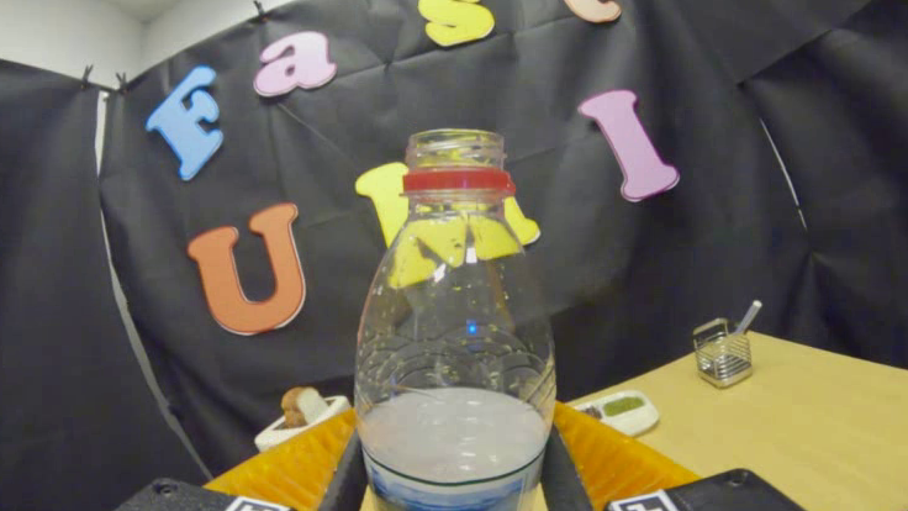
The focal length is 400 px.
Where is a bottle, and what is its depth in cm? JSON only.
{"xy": [455, 374], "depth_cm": 9.4}
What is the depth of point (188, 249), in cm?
87.1
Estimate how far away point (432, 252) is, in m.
0.101
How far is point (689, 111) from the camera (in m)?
0.845
